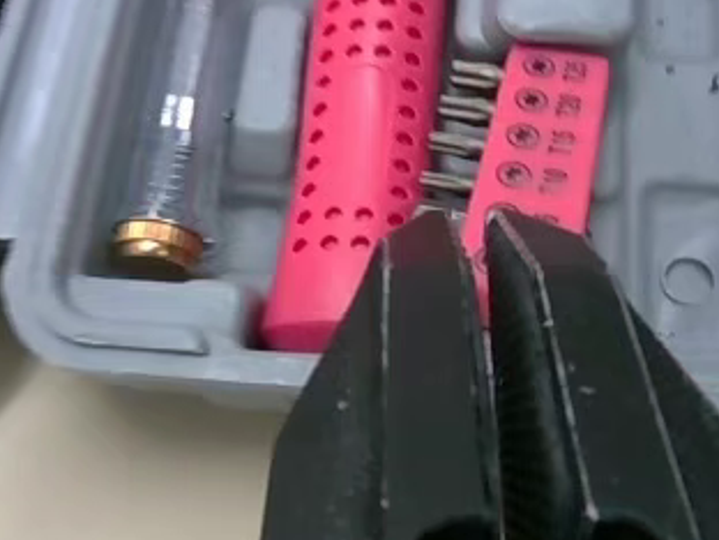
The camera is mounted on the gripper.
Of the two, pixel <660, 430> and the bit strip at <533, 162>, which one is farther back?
Probably the bit strip at <533, 162>.
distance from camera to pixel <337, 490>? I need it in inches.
2.4 in or so.
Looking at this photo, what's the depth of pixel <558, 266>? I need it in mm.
Maybe 76 mm.
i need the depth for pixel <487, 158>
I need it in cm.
Estimated at 13.5 cm.
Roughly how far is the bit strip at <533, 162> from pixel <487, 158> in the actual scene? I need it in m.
~0.007 m
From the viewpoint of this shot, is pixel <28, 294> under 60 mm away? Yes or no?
No
